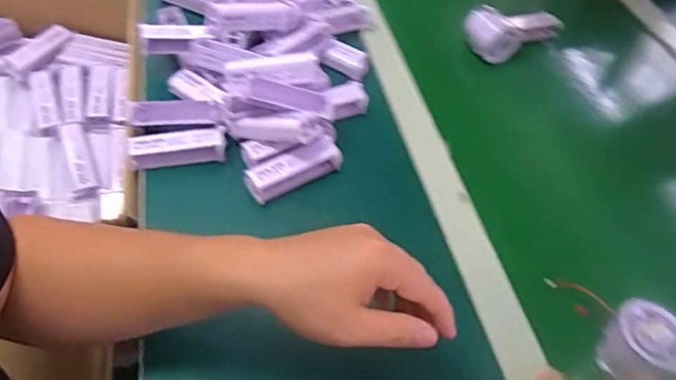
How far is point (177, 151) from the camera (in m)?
0.597
